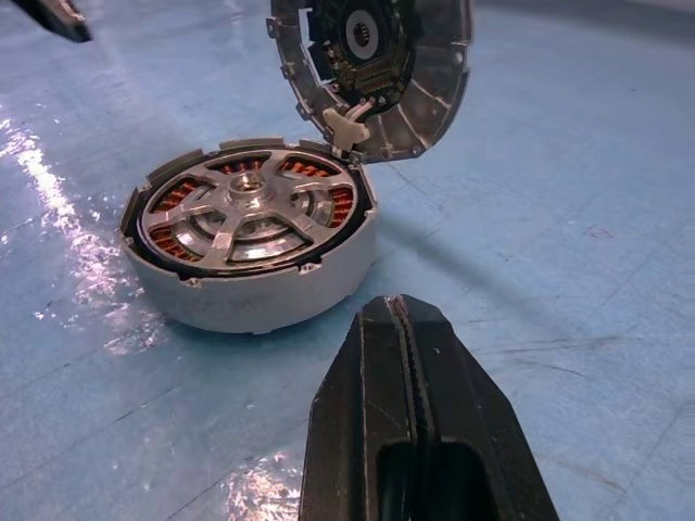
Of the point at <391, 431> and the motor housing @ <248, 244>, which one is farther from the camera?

The motor housing @ <248, 244>

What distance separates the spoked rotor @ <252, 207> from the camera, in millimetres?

163 millimetres

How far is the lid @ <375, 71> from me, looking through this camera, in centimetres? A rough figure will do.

16 centimetres

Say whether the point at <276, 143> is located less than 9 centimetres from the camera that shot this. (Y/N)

N

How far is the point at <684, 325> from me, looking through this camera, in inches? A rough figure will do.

6 inches

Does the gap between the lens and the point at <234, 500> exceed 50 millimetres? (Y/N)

Y

